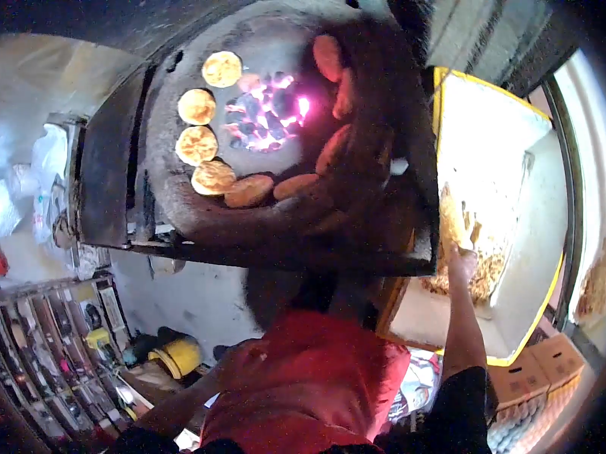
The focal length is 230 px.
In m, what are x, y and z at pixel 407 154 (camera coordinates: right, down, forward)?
(0.147, -0.100, 0.289)

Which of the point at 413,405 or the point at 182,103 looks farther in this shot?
the point at 413,405

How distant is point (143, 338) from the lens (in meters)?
1.606

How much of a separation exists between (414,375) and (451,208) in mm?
732

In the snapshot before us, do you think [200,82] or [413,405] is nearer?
[200,82]

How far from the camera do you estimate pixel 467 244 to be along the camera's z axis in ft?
1.569

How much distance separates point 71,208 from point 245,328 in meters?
1.185

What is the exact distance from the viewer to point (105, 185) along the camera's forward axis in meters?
0.528

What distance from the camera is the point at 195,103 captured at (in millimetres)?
483

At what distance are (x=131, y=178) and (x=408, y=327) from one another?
775 mm

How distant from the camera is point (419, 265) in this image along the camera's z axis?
270mm

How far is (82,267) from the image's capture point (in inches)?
53.83

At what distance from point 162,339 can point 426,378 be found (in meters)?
1.920

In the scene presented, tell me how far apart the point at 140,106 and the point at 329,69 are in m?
0.512

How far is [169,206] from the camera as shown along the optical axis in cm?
41.9

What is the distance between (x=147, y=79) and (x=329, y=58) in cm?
52.2

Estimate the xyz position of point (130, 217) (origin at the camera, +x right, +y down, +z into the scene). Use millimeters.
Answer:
(-436, -26, 475)

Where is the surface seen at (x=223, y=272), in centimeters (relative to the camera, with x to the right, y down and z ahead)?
(-43.9, 25.4, 122.3)

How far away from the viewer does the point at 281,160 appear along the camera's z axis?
495 mm

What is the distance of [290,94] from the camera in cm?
45.5
